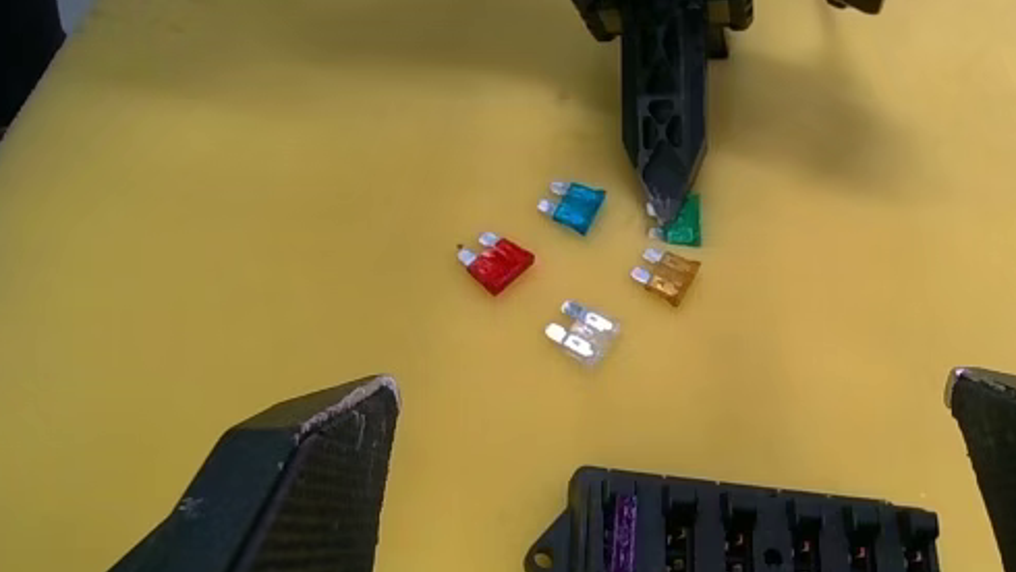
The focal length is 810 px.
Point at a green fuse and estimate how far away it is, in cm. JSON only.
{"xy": [683, 229], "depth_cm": 27.0}
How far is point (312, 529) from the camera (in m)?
0.07
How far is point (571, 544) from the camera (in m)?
0.19
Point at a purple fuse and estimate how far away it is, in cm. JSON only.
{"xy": [625, 508], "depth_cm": 19.2}
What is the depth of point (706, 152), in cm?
29.0
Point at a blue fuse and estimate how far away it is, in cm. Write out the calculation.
Position in the image: (577, 202)
Opposite edges: (551, 192), (596, 214)
Size in pixels = sqrt((596 - 551)^2 + (214 - 192)^2) = 50 px
Real size: about 1.7 cm
Distance = focal length * real size / size in pixels = 810 * 1.7 / 50 = 27.5 cm
